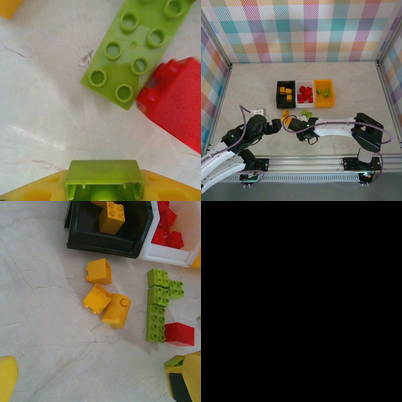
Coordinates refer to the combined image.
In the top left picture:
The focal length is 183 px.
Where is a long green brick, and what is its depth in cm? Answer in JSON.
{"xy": [140, 46], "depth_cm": 9.3}
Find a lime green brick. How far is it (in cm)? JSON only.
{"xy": [104, 178], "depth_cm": 7.3}
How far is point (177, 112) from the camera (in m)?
0.08
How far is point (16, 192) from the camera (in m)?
0.07
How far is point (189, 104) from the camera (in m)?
0.08
